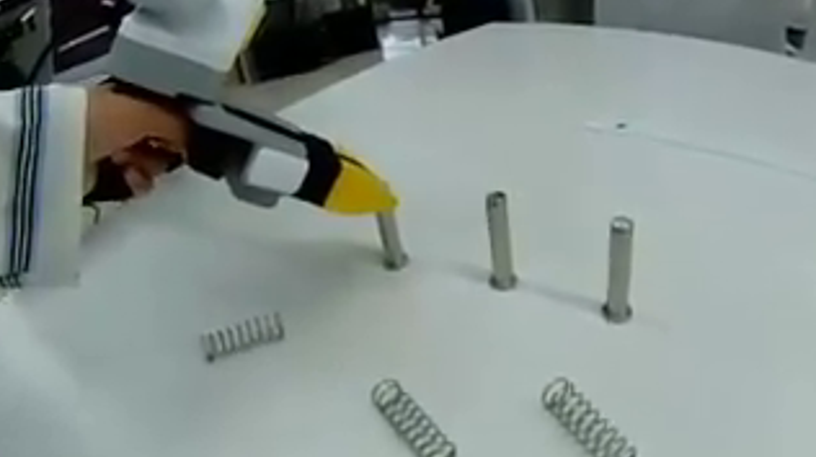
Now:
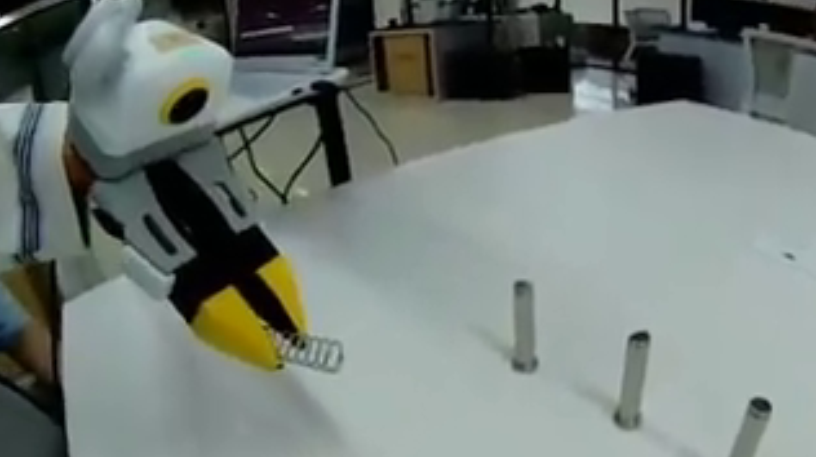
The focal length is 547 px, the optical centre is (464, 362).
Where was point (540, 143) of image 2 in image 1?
[363, 83]
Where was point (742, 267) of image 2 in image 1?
[577, 143]
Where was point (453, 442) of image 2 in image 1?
[349, 341]
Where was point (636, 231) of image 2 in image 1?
[471, 135]
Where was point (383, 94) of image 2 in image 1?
hidden
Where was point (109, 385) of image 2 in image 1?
[10, 403]
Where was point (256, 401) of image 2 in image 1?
[154, 364]
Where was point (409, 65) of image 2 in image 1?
hidden
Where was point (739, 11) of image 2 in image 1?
out of view
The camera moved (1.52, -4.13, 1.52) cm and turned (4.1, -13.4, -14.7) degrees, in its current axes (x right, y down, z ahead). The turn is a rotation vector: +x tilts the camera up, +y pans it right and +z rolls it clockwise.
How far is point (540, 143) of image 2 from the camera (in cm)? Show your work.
Same point in image 1: (363, 83)
Lens distortion: too large to triangulate
Depth by eye ≈ 76.2 cm
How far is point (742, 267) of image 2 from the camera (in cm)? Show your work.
Same point in image 1: (577, 143)
Lens distortion: too large to triangulate
Depth by eye ≈ 43.5 cm
